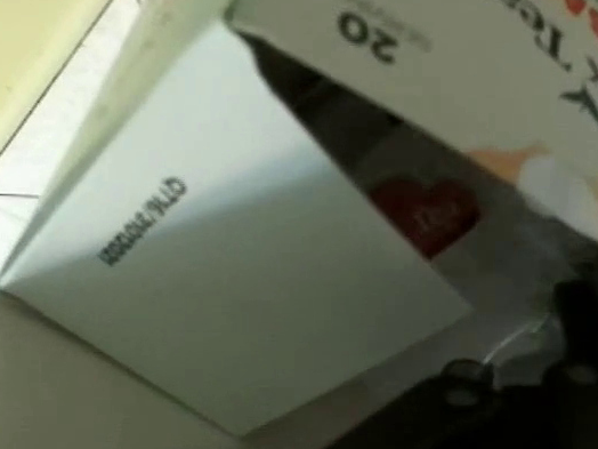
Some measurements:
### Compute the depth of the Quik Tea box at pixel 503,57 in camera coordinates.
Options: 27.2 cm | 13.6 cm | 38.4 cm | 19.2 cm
13.6 cm

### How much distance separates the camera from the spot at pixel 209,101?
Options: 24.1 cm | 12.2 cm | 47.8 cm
12.2 cm

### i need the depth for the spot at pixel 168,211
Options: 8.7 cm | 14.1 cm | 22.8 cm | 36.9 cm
14.1 cm

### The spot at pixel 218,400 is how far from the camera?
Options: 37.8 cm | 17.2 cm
17.2 cm

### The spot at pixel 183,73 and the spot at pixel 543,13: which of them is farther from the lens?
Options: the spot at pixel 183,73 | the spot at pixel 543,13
the spot at pixel 543,13

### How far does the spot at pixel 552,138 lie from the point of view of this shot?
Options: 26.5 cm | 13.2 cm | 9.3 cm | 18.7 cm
13.2 cm

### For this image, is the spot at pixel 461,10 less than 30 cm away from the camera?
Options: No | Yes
Yes

